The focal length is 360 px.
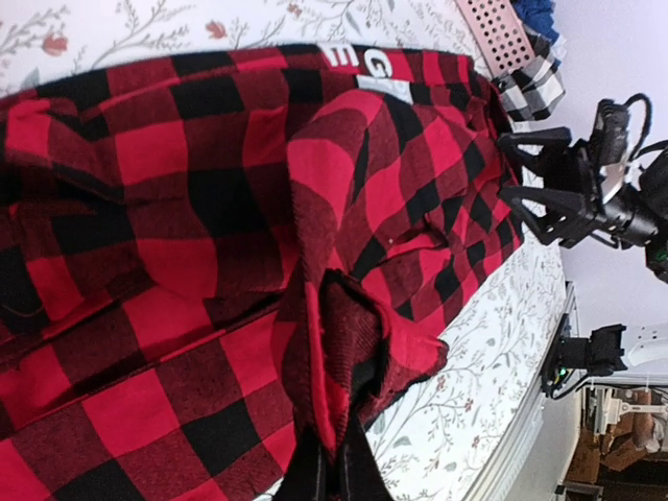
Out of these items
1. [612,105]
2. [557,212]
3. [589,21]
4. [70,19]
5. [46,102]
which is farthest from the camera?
[589,21]

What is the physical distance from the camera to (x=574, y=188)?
27.3 centimetres

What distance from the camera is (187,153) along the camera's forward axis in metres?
0.163

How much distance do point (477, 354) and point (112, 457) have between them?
0.363 meters

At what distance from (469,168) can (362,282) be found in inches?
5.78

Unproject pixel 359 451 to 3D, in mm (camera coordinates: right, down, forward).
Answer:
(7, 46, 71)

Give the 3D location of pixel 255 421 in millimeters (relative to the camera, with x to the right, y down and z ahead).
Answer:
(-43, 101, 184)

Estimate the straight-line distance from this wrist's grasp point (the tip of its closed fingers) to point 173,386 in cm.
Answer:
9.6

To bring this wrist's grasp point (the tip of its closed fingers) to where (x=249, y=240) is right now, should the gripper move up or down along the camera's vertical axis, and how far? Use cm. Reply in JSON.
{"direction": "up", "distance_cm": 5.4}

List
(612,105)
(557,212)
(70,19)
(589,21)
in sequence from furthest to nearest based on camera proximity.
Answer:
(589,21) → (557,212) → (612,105) → (70,19)

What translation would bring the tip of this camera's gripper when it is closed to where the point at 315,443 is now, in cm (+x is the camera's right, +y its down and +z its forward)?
(-0.4, -0.6, -1.9)

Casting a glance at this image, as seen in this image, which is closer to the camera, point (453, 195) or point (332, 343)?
point (332, 343)

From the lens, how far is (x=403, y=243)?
24.4cm

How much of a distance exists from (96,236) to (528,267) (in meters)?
0.555

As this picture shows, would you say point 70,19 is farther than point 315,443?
Yes

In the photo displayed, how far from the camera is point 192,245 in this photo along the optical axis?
5.93 inches

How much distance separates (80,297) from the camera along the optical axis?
130mm

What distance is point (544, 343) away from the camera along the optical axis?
0.538 metres

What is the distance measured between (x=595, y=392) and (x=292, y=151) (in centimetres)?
151.5

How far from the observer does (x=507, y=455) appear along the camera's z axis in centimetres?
42.1

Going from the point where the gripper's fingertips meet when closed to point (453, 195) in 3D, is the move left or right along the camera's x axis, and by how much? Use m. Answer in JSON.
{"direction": "right", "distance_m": 0.106}

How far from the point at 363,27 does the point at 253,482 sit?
0.379m

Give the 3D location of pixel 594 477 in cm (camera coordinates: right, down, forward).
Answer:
(316.2, 277.9, 281.0)

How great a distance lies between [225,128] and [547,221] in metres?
0.288

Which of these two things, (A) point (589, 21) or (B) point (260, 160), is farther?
(A) point (589, 21)

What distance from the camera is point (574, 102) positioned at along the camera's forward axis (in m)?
0.566

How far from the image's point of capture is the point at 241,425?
0.178 metres
